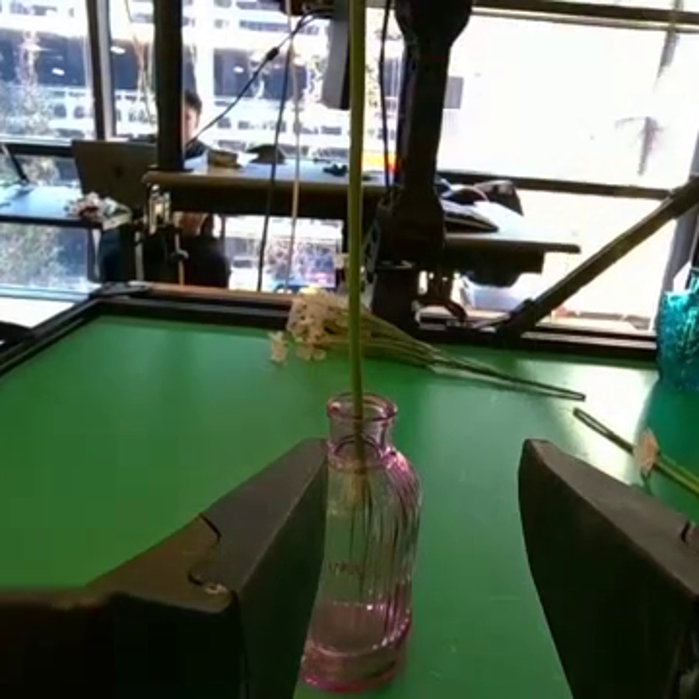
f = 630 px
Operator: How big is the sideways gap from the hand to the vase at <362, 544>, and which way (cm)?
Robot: My estimate is 1.4 cm to the left.
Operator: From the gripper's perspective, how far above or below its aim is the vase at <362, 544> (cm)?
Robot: Go 9.4 cm down.
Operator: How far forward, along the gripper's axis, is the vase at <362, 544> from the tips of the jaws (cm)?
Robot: Something like 10.4 cm.
